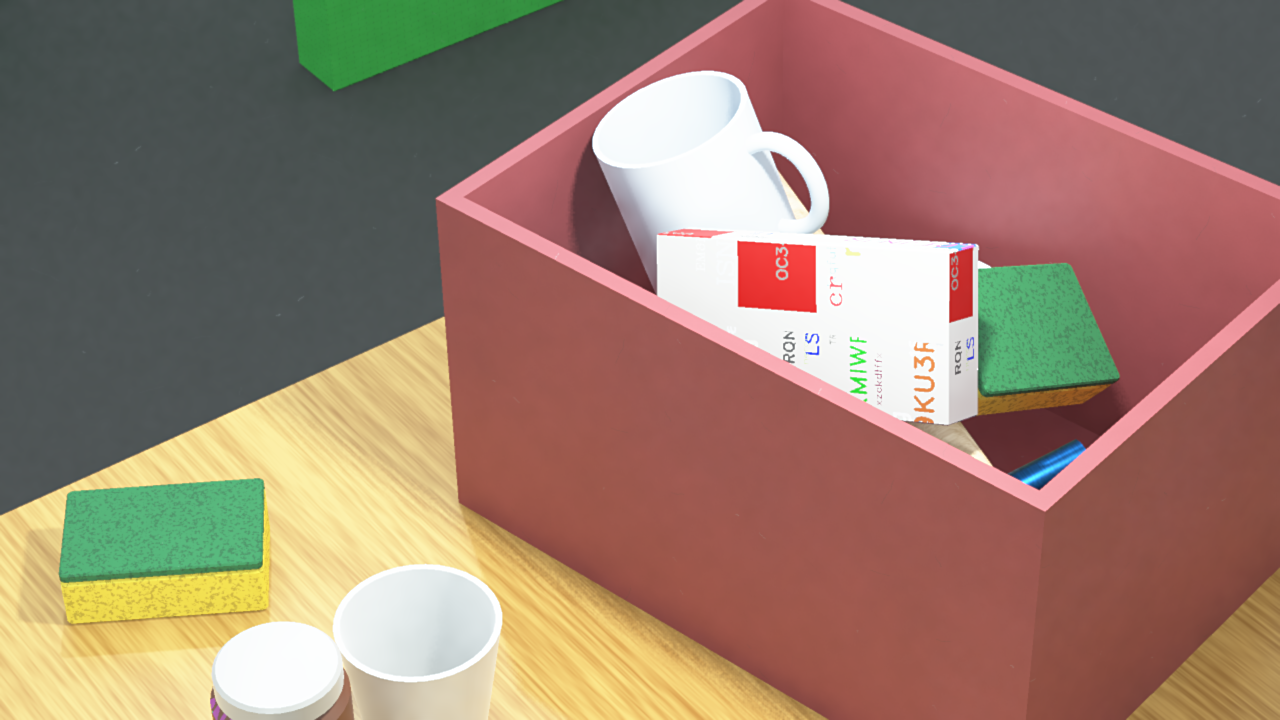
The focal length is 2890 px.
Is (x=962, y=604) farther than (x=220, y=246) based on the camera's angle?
No

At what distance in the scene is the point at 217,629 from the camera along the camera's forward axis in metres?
1.629

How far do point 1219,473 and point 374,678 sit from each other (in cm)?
45.4

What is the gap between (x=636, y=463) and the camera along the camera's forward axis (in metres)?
1.568

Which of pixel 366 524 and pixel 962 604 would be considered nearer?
pixel 962 604

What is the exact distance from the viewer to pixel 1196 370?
144.5 cm

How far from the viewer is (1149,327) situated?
5.480ft

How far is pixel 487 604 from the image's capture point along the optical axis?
152.4 cm

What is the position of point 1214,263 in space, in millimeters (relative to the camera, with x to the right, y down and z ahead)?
(320, -54, 1612)

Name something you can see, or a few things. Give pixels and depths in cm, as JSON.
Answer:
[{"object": "sponge", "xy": [1037, 340], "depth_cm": 157.3}]

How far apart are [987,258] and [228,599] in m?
0.492

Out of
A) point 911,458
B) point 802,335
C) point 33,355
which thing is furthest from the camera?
point 33,355

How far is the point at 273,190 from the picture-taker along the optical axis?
132.76 inches

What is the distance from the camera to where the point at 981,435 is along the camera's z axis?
5.724ft

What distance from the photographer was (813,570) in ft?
4.950

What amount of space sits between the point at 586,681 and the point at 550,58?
2.069 m

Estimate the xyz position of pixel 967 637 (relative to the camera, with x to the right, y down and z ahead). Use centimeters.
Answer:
(16.4, 13.9, 145.0)

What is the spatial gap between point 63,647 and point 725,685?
14.62 inches
